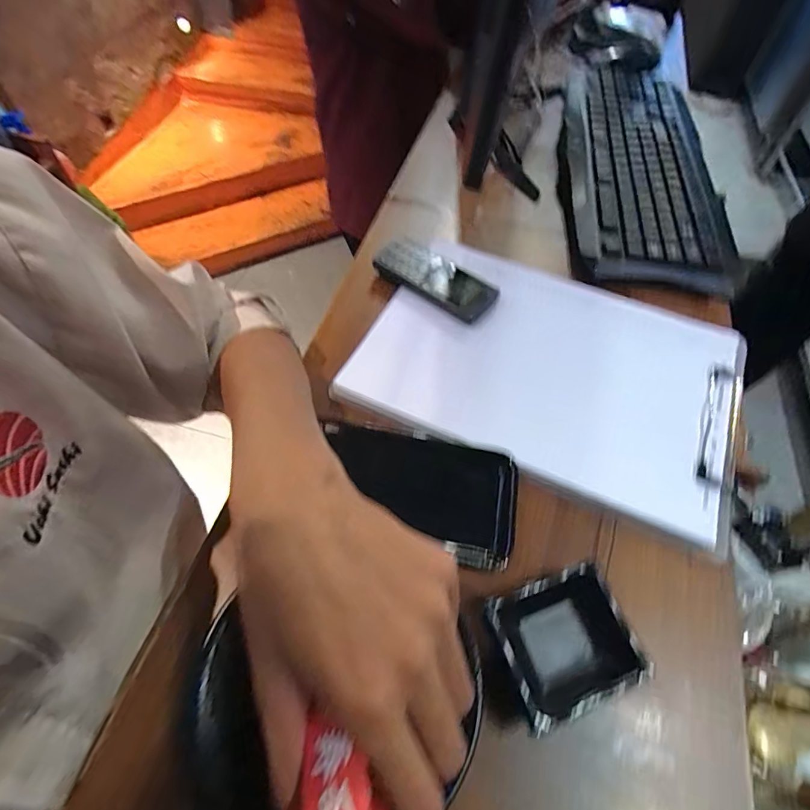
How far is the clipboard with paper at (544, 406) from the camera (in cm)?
41.1
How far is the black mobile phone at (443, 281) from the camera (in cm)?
44.7
